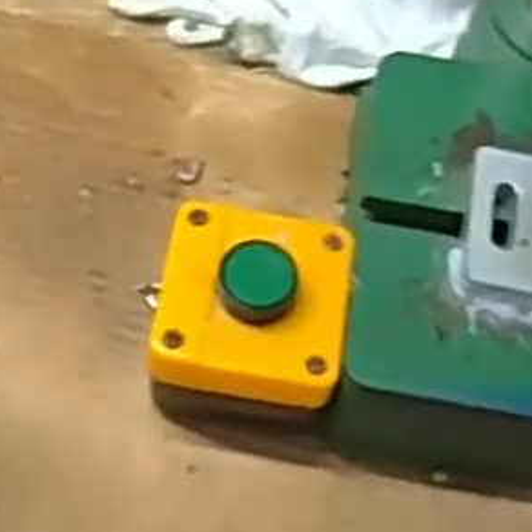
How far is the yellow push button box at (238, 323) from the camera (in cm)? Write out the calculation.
Edge pixels: (249, 208), (249, 415)
Real size ≈ 7.8 cm
Size in pixels = 415 − 208 = 207 px
Focal length ≈ 1140 px
Distance = focal length × real size / size in pixels = 1140 × 7.8 / 207 = 43.0 cm
